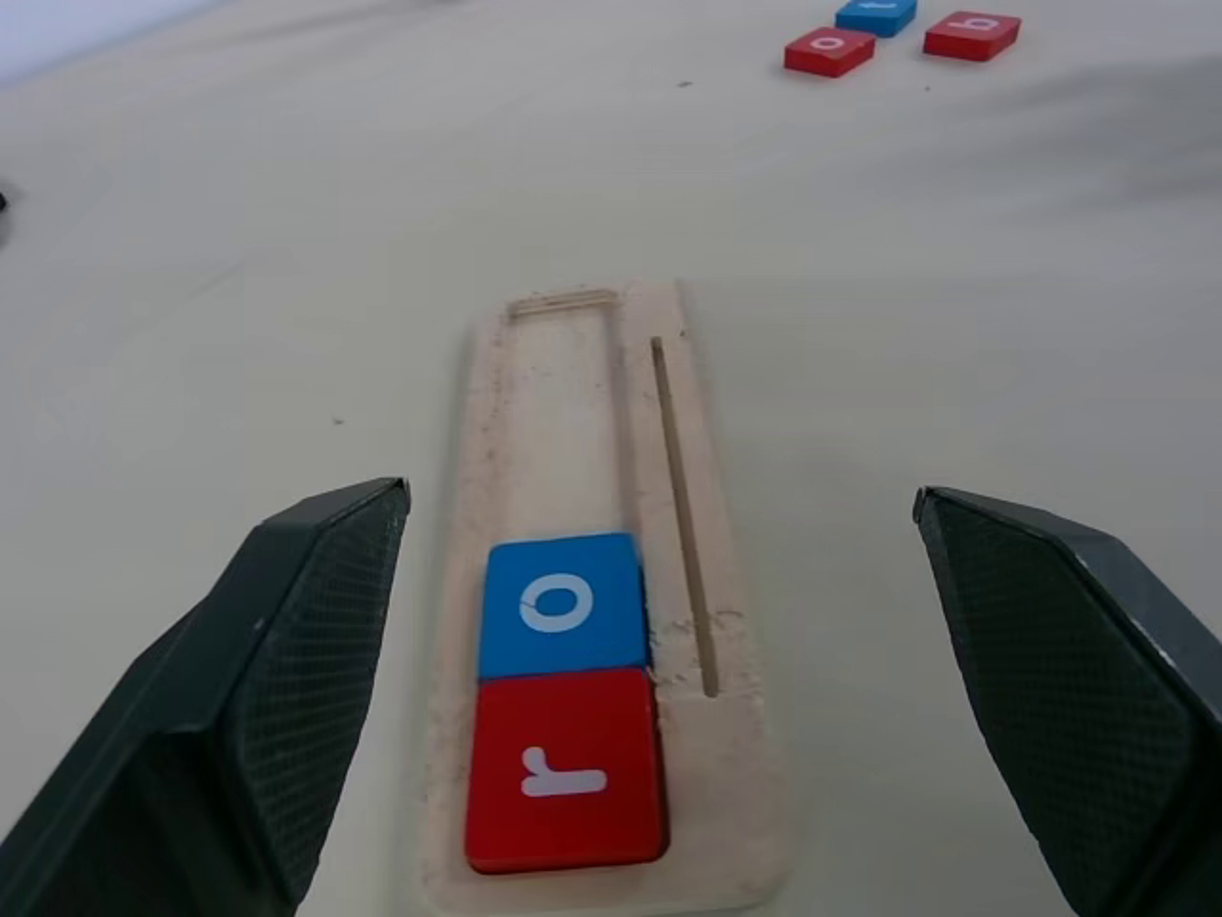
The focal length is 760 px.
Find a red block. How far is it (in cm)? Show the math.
Location: (969, 37)
Edges: (929, 32), (1015, 40)
Apparent span = sqrt((1015 - 929)**2 + (40 - 32)**2) = 86 px
True span ~ 4.1 cm
Distance from the camera = focal length * true span / apparent span = 760 * 4.1 / 86 = 36.2 cm
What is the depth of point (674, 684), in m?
0.145
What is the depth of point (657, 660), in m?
0.148
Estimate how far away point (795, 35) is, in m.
0.424
